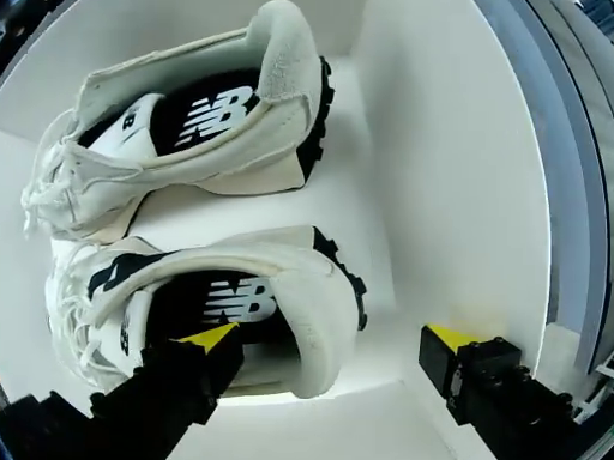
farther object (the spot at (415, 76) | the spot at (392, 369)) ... The spot at (392, 369).
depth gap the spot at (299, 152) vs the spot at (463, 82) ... 8 centimeters.
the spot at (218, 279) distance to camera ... 15 centimeters.
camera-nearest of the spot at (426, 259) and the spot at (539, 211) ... The spot at (539, 211).
